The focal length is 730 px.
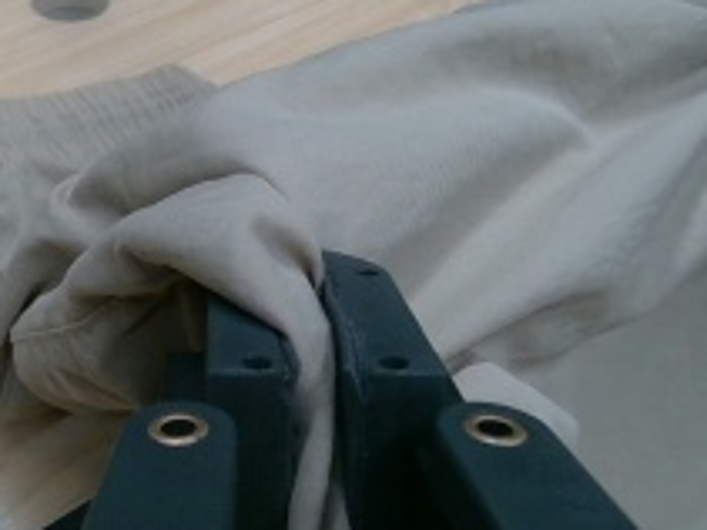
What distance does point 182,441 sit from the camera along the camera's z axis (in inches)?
2.67

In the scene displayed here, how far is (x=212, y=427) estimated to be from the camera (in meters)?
0.070

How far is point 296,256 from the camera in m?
0.099

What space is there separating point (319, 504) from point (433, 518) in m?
0.014

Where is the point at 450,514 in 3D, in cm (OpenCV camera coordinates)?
(0.8, 2.2, 6.8)

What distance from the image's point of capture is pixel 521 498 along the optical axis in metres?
0.064

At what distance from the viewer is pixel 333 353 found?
0.090 meters

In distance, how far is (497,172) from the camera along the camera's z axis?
14.2 cm

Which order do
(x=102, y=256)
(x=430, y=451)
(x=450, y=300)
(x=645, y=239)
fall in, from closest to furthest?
(x=430, y=451), (x=102, y=256), (x=450, y=300), (x=645, y=239)

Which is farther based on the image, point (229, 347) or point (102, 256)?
point (102, 256)

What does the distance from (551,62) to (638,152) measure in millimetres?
27

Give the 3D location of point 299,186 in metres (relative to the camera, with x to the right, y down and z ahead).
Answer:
(-0.009, -0.013, 0.117)

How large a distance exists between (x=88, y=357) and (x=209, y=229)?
53mm

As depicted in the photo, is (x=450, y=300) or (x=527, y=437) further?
(x=450, y=300)

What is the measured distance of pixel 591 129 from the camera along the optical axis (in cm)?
17.0

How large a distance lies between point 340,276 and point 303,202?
0.83 inches

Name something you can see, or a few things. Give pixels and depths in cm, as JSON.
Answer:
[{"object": "cloth", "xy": [450, 186], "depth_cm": 13.3}]

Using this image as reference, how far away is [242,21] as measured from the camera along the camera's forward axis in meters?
0.467
